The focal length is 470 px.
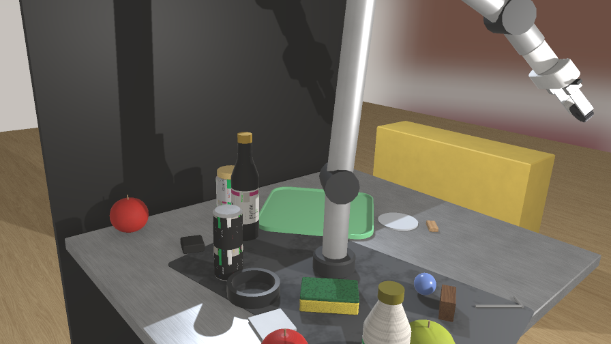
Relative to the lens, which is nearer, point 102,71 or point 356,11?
point 356,11

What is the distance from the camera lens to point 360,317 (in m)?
0.773

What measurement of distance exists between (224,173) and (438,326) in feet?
1.996

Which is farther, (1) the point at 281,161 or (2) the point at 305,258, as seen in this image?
(1) the point at 281,161

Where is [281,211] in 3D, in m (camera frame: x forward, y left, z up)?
(1.168, 0.060, -0.098)

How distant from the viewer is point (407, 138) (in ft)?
6.608

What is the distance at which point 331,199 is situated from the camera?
833 millimetres

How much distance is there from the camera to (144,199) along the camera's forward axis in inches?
44.32

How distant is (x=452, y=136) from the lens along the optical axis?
78.48 inches

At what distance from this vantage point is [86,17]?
3.076 ft

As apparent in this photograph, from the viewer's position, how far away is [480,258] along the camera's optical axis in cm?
98.3

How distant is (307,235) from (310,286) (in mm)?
256

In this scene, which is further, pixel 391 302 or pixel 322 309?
pixel 322 309

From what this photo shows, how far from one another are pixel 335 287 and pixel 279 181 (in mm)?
637

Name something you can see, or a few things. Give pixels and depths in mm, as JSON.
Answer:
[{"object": "tray", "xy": [308, 213], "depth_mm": 1162}, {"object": "tile", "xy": [270, 323], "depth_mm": 744}, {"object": "bottle", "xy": [246, 187], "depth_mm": 978}, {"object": "block", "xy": [431, 226], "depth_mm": 1098}]

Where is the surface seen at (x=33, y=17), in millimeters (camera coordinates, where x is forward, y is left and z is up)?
(877, 509, 289)

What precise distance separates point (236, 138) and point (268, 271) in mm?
500

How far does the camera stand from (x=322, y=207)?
120.2cm
